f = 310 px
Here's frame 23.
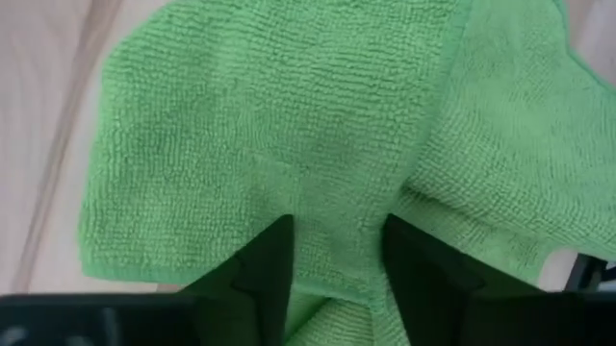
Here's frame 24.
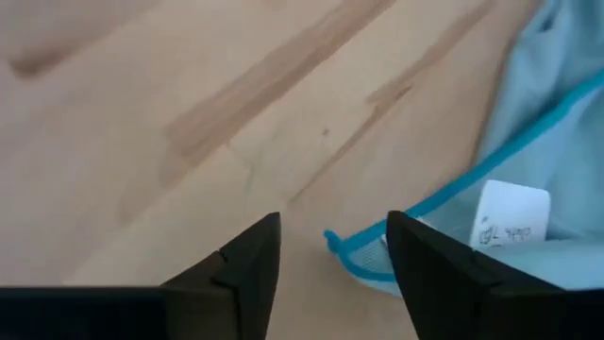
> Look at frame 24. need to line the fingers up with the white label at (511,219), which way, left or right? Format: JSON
{"answer": "right"}
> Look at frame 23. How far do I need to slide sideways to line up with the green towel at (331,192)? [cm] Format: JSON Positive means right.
{"right_cm": -0.4}
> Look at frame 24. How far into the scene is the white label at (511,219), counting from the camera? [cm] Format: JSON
{"answer_cm": 14.8}
